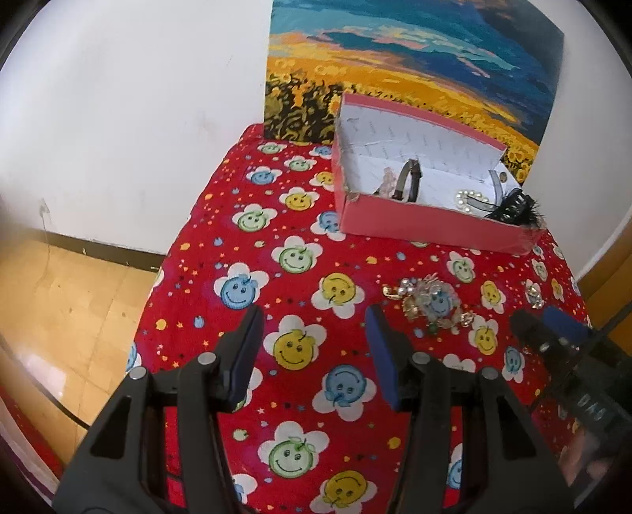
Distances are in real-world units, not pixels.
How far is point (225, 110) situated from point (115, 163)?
0.345 m

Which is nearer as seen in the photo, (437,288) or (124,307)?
(437,288)

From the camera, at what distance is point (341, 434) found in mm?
117

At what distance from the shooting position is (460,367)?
0.480 ft

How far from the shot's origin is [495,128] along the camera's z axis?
10.81 inches

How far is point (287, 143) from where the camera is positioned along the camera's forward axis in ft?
1.084

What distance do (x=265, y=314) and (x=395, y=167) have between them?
0.870ft

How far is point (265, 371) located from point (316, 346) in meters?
0.038

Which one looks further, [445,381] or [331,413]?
[331,413]

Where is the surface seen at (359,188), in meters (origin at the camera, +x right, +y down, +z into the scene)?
(0.053, -0.072, 0.265)

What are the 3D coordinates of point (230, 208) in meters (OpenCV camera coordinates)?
(-0.081, -0.042, 0.226)

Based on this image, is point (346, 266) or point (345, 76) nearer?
point (346, 266)

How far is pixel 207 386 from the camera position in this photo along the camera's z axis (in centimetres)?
6.4

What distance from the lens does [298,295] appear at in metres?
0.176

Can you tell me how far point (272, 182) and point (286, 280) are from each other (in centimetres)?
12.8

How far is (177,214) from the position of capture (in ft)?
1.783

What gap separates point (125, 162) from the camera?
42.2 cm

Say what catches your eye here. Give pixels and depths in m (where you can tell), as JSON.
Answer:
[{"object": "dark band", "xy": [407, 180]}, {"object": "red smiley cloth", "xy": [300, 276], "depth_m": 0.186}, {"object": "wooden floor", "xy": [59, 300]}, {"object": "sunflower-field painting", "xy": [415, 67], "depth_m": 0.239}, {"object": "pink box", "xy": [427, 229], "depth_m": 0.207}]
